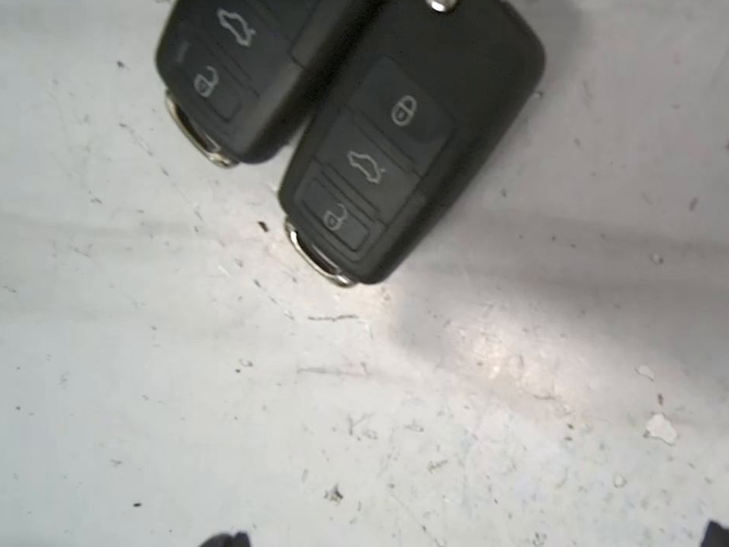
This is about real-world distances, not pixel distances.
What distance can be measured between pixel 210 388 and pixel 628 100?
0.439 feet

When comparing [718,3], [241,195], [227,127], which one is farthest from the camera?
[241,195]

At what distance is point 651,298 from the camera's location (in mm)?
112

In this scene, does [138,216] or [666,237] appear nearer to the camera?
[666,237]

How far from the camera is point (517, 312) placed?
125mm

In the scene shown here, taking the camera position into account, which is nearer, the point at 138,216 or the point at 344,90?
the point at 344,90

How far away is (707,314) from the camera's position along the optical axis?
0.108 metres

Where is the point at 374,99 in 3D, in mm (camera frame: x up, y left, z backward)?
(33, -3, -107)

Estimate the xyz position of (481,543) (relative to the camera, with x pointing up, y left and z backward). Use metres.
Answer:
(-0.073, -0.034, -0.147)

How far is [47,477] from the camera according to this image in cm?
19.6

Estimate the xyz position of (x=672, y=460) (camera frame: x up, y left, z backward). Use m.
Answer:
(-0.045, -0.079, -0.121)

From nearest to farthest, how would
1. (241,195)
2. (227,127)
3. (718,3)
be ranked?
(718,3) < (227,127) < (241,195)

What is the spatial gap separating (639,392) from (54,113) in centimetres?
16.5

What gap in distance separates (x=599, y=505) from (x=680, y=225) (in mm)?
74

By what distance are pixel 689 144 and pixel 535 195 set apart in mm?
35

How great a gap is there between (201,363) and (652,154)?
132mm

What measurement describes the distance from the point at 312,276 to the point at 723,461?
115 millimetres

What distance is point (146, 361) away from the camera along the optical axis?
168mm

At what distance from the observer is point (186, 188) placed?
0.483 ft

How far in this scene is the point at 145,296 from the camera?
161mm

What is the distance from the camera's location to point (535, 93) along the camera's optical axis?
0.360 feet

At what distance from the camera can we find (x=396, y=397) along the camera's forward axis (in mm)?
143
